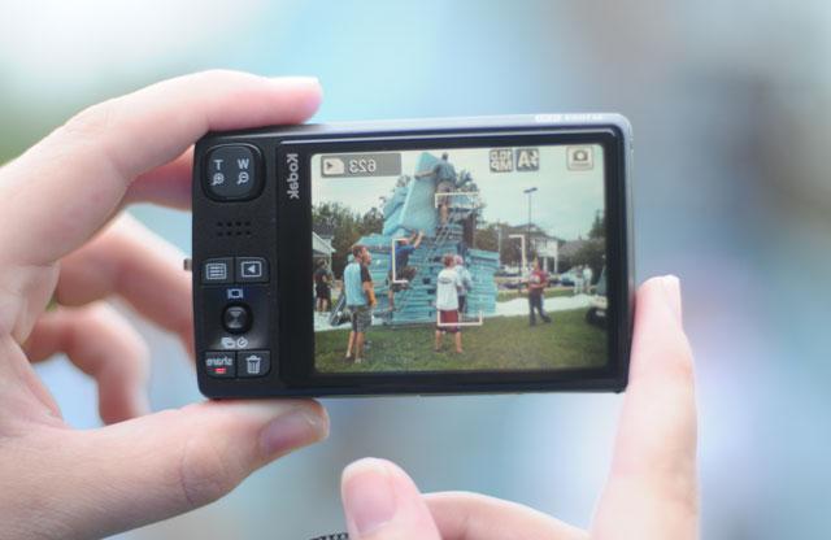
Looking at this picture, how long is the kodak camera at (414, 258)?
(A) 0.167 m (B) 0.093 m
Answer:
B
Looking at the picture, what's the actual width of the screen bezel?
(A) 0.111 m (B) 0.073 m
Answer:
B
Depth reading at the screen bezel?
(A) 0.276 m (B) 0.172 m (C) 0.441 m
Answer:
A
